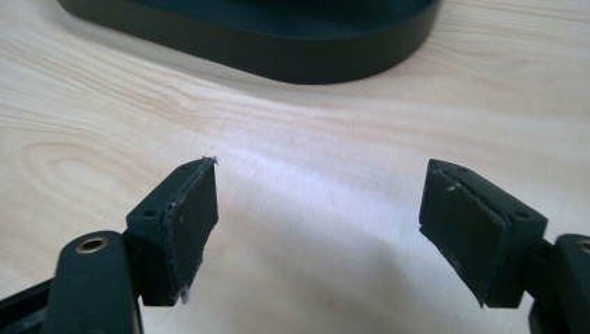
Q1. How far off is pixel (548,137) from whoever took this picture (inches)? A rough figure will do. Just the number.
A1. 6

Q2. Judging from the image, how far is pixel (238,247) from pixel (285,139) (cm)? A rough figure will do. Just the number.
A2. 6

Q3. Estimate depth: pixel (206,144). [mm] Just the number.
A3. 152

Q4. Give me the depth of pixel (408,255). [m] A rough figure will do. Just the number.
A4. 0.12

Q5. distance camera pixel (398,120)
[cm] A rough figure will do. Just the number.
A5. 15

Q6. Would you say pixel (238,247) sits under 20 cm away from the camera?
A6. Yes.

